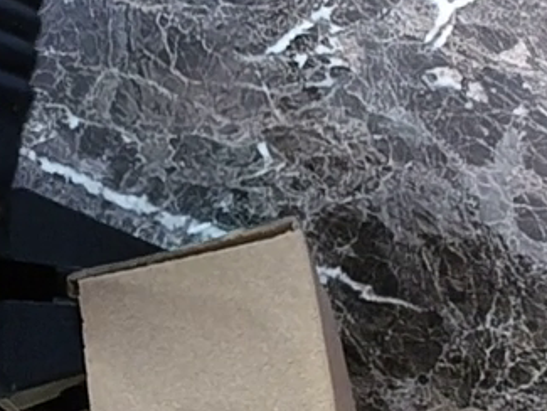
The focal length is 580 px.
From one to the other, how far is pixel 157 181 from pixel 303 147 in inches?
2.42

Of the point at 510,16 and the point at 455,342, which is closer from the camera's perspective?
the point at 455,342

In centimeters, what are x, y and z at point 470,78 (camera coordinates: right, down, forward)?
(8.4, -5.2, 23.1)

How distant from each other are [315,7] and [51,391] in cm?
21.3

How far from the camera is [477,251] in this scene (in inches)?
7.79

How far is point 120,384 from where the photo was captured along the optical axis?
0.104m

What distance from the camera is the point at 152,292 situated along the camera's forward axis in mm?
110

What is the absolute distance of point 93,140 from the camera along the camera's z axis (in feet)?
0.818

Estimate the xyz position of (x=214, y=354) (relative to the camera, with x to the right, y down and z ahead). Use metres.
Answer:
(-0.010, 0.027, 0.102)

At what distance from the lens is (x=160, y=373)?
4.06 inches

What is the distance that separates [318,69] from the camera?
0.806 ft

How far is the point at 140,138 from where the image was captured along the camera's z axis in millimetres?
245

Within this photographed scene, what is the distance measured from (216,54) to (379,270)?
4.98 inches

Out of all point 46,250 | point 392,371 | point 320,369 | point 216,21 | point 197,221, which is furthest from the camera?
point 216,21

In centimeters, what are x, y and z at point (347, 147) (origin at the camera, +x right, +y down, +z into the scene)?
(2.9, -2.3, 22.6)

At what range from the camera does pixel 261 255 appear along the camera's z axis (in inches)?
4.27

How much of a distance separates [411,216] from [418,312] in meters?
0.036

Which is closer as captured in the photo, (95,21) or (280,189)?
(280,189)

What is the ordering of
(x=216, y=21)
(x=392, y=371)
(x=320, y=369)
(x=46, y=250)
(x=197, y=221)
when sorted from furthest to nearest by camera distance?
(x=216, y=21) → (x=197, y=221) → (x=392, y=371) → (x=46, y=250) → (x=320, y=369)

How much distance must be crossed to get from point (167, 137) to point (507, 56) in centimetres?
15.2

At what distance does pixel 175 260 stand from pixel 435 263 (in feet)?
0.382

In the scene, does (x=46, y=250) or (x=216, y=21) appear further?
(x=216, y=21)

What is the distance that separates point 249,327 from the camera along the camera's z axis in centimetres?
10.3
